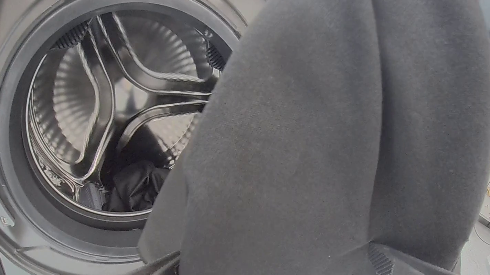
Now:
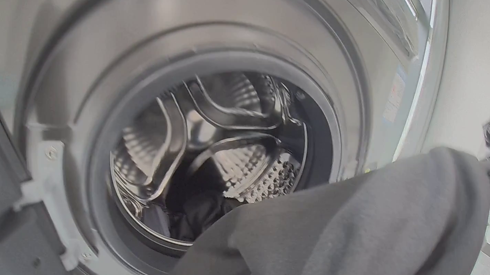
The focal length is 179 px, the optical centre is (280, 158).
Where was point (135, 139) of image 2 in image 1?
[67, 109]
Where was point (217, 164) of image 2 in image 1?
[155, 135]
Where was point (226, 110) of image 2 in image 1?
[157, 74]
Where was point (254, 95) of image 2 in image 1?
[190, 62]
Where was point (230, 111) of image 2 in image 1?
[161, 76]
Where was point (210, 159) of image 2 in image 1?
[142, 127]
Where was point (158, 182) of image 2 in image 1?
[91, 158]
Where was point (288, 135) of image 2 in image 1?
hidden
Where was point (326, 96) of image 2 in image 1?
[235, 33]
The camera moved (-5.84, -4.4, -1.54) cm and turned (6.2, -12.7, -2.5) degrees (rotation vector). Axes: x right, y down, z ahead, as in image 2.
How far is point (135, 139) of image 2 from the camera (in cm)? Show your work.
In image 1: (67, 109)
Lens distortion: too large to triangulate
Estimated depth ~ 33.8 cm
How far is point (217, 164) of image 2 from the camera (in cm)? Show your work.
In image 1: (155, 135)
Lens distortion: too large to triangulate
Estimated depth ~ 47.6 cm
